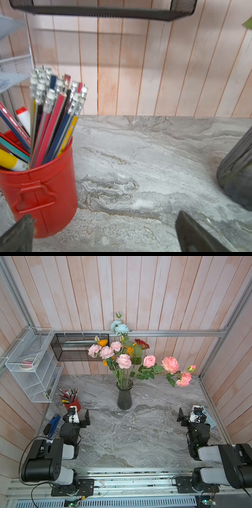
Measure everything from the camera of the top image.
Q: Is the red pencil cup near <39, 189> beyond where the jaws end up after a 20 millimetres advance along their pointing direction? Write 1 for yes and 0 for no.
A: 1
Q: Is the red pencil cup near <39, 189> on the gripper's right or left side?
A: left
